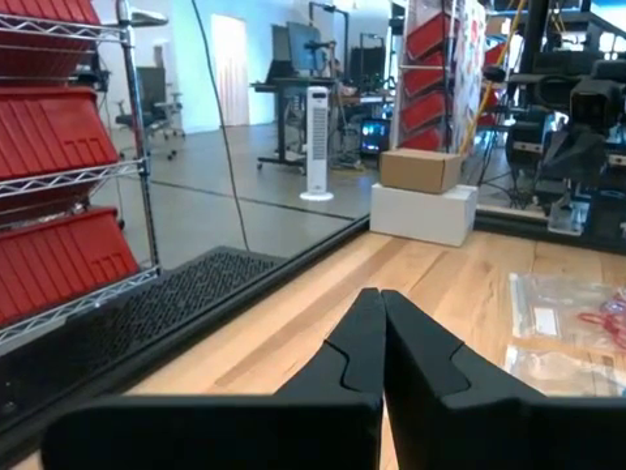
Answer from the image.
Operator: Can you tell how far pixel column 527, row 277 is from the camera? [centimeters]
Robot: 55 centimeters
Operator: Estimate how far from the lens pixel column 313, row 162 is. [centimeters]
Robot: 354 centimeters
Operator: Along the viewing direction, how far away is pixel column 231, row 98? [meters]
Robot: 5.23 meters
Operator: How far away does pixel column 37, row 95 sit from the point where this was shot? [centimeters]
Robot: 109 centimeters
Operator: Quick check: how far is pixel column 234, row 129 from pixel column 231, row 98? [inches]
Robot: 15 inches
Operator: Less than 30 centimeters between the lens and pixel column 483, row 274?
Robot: nope
